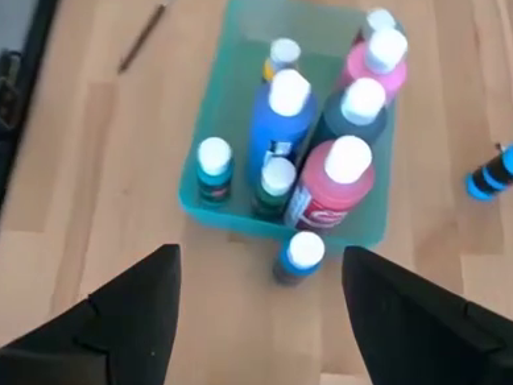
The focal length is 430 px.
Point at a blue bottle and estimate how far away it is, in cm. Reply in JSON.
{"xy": [285, 100], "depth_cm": 30.7}
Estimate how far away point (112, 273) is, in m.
0.420
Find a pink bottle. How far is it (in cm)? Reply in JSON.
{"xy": [338, 174], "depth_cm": 29.5}
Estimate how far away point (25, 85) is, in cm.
48.5
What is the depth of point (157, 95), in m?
0.489
